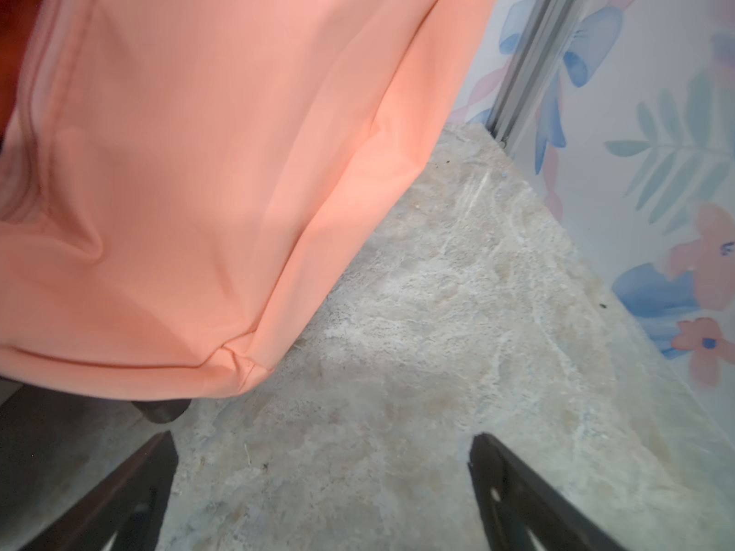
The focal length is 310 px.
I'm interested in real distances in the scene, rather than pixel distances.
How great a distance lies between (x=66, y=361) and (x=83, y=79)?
8.5 centimetres

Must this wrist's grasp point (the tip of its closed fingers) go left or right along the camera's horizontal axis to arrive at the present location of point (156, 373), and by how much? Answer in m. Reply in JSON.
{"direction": "left", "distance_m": 0.065}

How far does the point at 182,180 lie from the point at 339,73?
7.0 centimetres

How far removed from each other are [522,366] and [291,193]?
190mm

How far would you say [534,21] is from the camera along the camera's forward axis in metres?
0.381

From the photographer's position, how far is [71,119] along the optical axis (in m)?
0.091

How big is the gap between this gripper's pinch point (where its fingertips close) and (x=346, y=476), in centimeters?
8.6

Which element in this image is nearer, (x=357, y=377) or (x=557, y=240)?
(x=357, y=377)

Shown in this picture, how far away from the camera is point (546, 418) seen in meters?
0.204

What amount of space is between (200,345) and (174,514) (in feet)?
0.197

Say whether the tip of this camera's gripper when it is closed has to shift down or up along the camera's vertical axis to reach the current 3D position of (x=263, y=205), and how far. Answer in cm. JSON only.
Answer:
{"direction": "up", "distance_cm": 7.7}

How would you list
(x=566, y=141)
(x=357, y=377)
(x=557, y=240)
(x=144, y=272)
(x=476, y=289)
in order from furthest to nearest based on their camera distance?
(x=566, y=141)
(x=557, y=240)
(x=476, y=289)
(x=357, y=377)
(x=144, y=272)

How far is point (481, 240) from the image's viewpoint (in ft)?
0.975

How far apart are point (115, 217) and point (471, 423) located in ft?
0.675

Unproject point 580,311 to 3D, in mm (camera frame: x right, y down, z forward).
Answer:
(162, 26, 262)

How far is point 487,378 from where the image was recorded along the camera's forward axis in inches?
8.39

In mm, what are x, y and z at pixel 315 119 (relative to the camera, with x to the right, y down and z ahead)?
(-21, -56, 118)

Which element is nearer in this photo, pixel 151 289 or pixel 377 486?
pixel 151 289

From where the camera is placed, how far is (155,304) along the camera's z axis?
0.366ft

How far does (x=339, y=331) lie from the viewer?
0.710 feet

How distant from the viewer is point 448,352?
0.723 ft

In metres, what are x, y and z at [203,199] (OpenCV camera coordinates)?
(-0.062, -0.027, 0.110)

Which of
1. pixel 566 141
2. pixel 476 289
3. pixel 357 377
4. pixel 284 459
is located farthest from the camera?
pixel 566 141

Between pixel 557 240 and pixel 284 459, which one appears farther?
pixel 557 240

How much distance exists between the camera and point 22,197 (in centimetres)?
9.2

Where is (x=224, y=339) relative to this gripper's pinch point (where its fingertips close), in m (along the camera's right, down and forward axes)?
(-0.050, -0.025, 0.032)

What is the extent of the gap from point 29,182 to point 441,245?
26.4 centimetres
